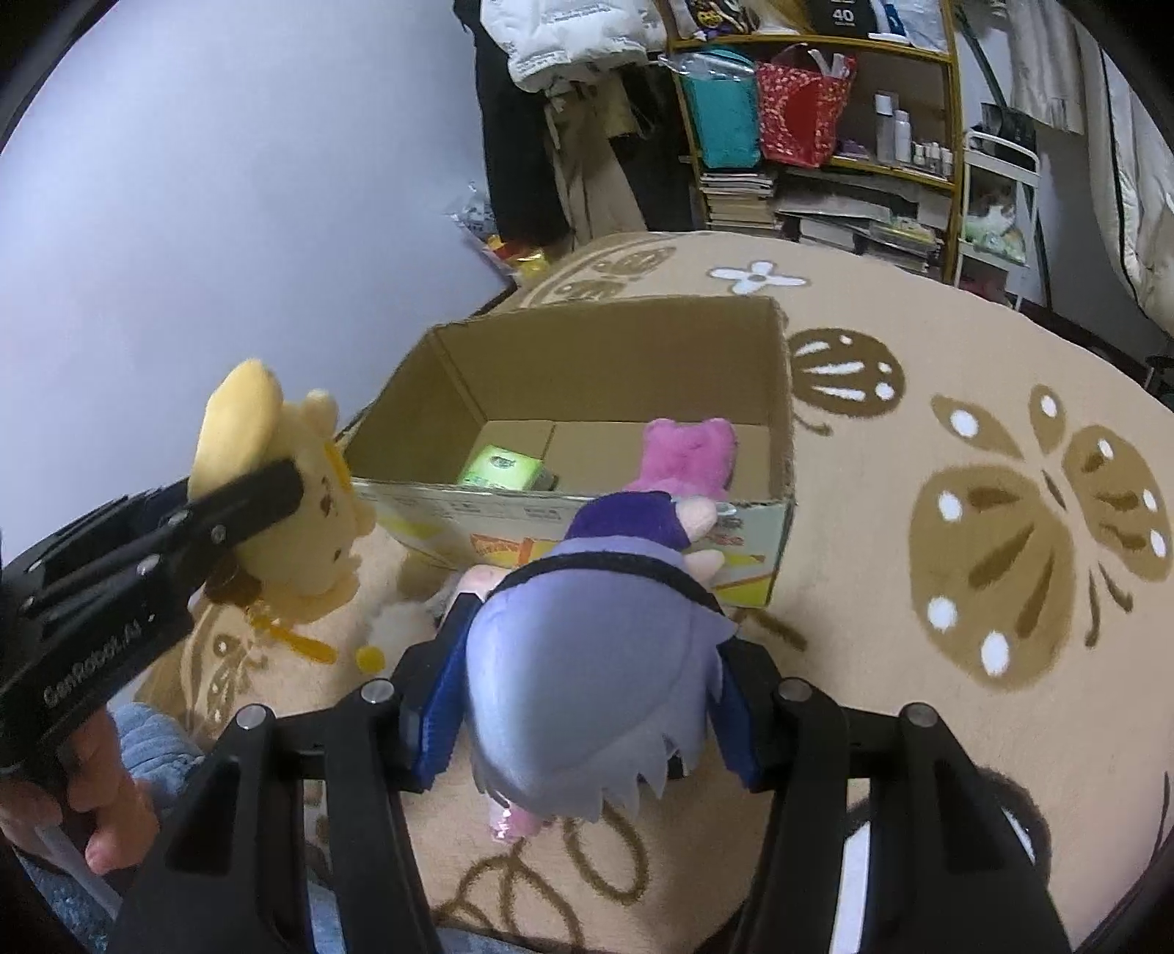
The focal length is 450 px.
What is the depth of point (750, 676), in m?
0.081
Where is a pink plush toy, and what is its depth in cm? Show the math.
Pixel: (687, 459)
Endpoints: (644, 450), (733, 462)
Size in the image = √((733 − 644)² + (462 − 450)²) = 90 px
True size ≈ 5.6 cm
Distance from the camera = focal length × true size / size in the image = 450 × 5.6 / 90 = 28.0 cm
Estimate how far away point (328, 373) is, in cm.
105.3
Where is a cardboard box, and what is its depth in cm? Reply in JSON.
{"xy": [564, 385], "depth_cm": 33.0}
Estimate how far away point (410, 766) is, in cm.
6.2
